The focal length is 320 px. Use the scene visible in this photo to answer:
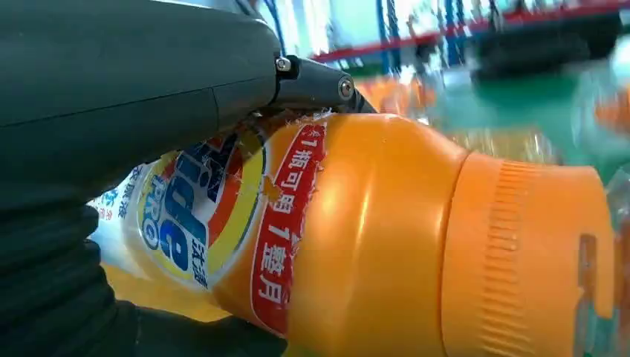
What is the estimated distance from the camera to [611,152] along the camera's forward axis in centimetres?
24.1

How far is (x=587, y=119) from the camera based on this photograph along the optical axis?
255 mm

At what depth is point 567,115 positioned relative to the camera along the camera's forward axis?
36.9 cm
